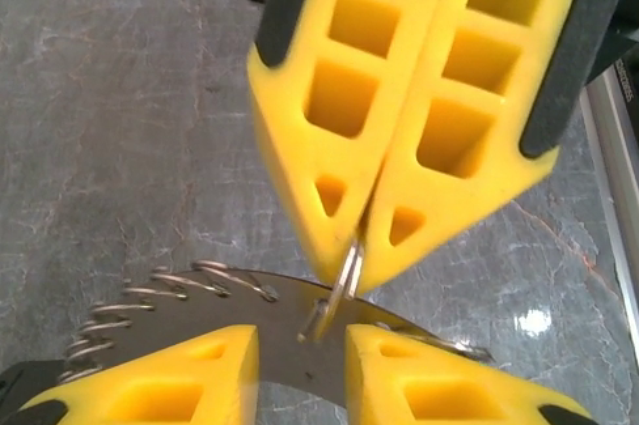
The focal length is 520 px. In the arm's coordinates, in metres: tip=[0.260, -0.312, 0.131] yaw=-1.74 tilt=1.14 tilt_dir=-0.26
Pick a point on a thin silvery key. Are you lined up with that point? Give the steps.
Thin silvery key: at (343, 281)
Going straight down, the gripper lands at: (290, 371)
Error right in the image ≈ 0.003 m
Error up in the image ≈ 0.004 m
Image right, in the arm's axes = (cos(yaw), sin(yaw)) = (cos(-1.74), sin(-1.74)) = (-0.168, -0.986)
Image up, in the arm's axes = (-sin(yaw), cos(yaw)) = (0.986, -0.168)
Move = error right × image right + error up × image up = 0.003 × (-0.168, -0.986) + 0.004 × (0.986, -0.168) = (0.003, -0.004) m
Target = tip + move = (0.260, -0.312) + (0.003, -0.004) = (0.263, -0.316) m
Length of the move = √(0.003² + (-0.004)²) = 0.005 m
Lined up (within 0.02 m)? 0.005 < 0.02, so yes
